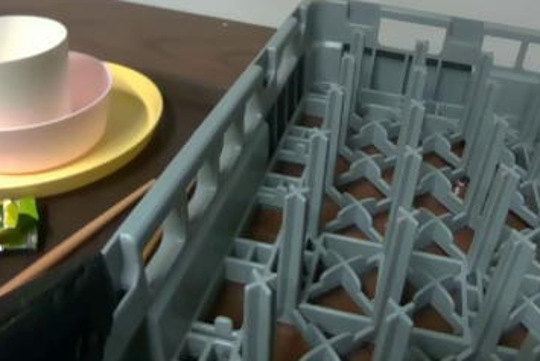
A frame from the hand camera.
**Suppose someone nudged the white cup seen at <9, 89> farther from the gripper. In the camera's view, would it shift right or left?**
left

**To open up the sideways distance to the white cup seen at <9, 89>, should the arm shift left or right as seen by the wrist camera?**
right

